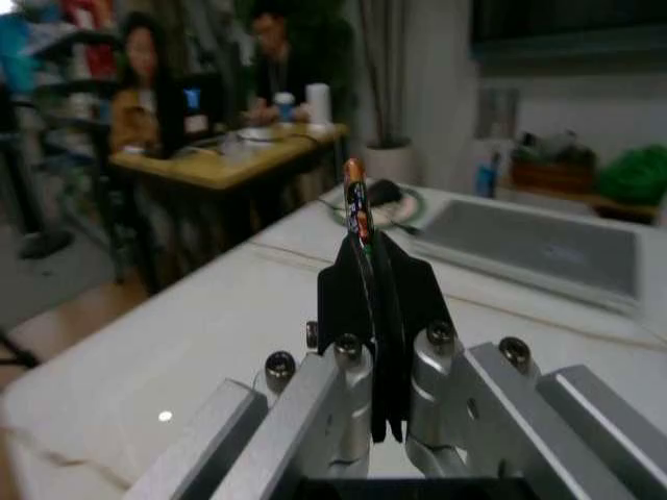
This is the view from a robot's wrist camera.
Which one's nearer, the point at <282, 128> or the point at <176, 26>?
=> the point at <282, 128>
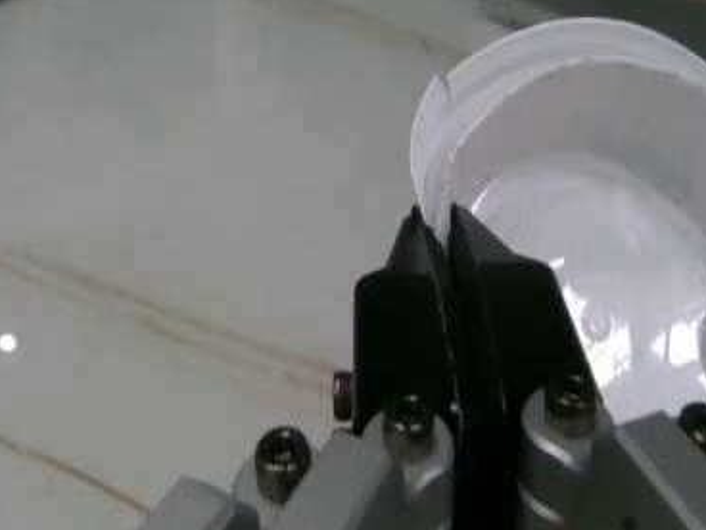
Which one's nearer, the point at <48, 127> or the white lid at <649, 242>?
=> the white lid at <649, 242>
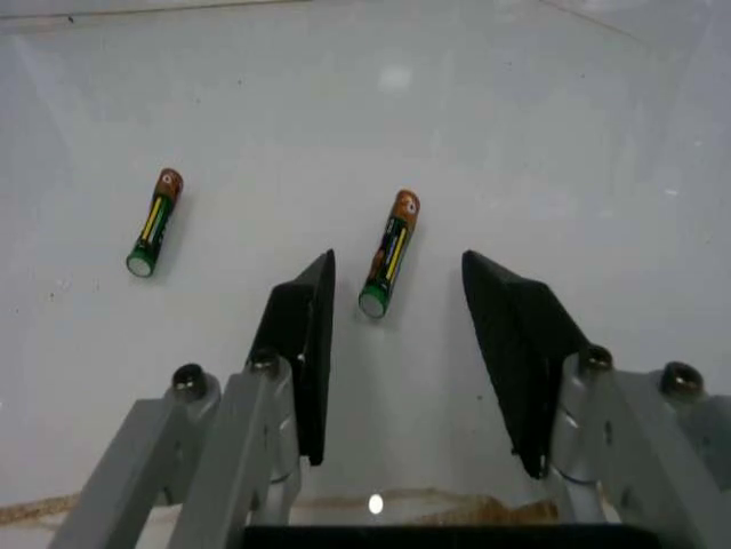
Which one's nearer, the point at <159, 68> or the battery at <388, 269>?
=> the battery at <388, 269>
